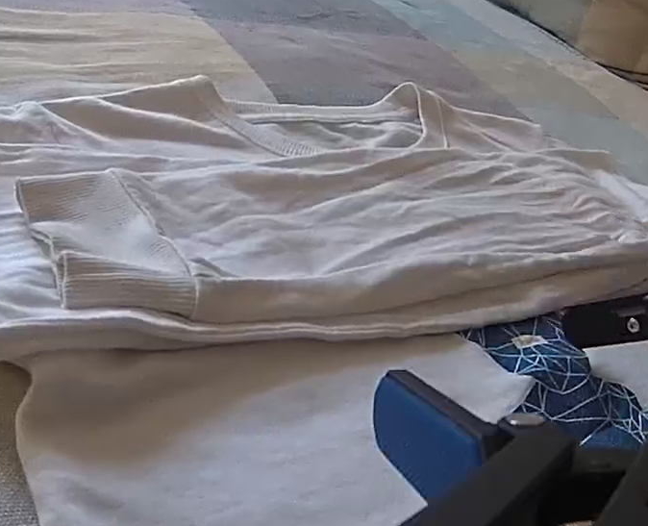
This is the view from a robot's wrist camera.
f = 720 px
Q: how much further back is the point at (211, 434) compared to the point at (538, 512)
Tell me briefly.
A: Around 4.5 in deeper.
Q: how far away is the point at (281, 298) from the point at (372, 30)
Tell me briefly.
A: About 17.4 in, straight-line.
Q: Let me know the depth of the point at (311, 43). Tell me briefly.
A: I'd estimate 21.2 in.
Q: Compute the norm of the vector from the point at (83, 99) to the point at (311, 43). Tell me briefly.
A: Roughly 9.6 in.
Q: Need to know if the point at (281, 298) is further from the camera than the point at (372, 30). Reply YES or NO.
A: NO
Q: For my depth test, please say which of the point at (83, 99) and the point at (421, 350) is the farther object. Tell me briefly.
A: The farther one is the point at (83, 99).
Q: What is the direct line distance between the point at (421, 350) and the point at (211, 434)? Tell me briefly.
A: Best guess: 3.8 in.
